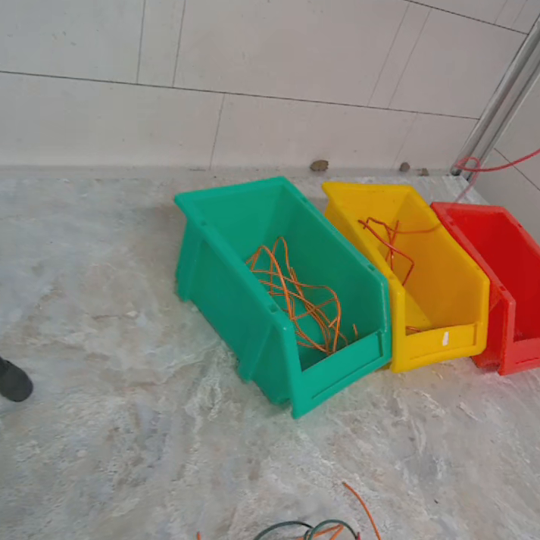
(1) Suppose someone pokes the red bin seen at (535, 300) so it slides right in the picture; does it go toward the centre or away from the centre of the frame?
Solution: Away from the centre.
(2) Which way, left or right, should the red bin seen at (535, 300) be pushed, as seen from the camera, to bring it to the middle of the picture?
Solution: Left.
